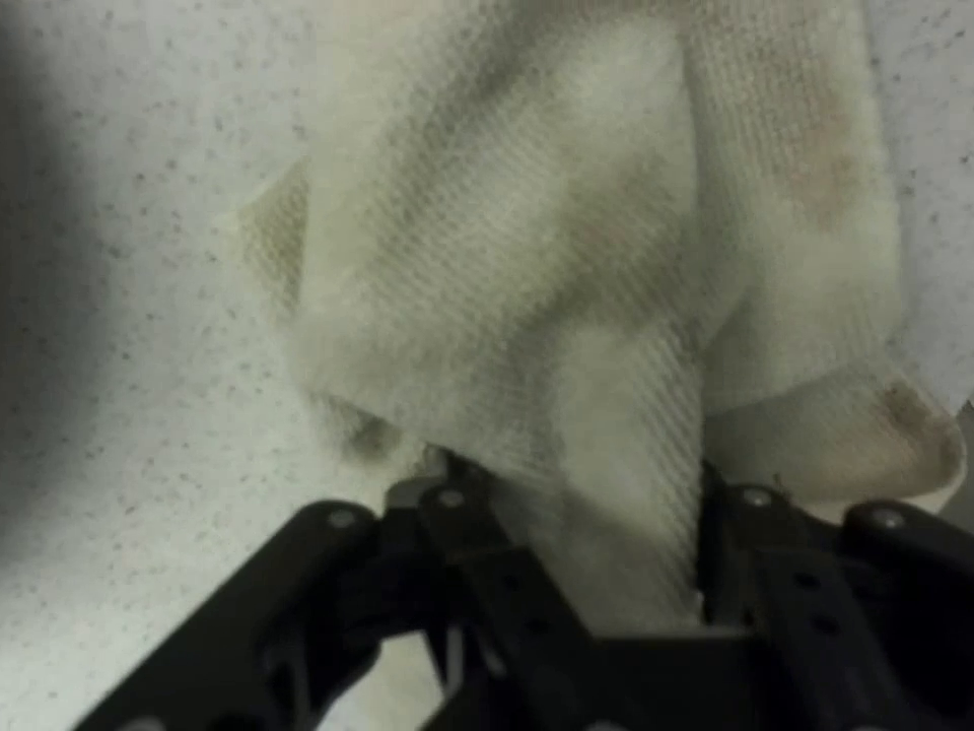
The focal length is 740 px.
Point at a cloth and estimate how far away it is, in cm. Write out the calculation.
Position in the image: (567, 254)
Endpoints: (297, 361), (899, 226)
Size in pixels = sqrt((899 - 297)^2 + (361 - 226)^2) = 617 px
Real size: about 12.1 cm
Depth = focal length * real size / size in pixels = 740 * 12.1 / 617 = 14.5 cm
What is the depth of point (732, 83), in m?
0.14
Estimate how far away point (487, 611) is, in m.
0.09
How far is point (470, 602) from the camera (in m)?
0.10
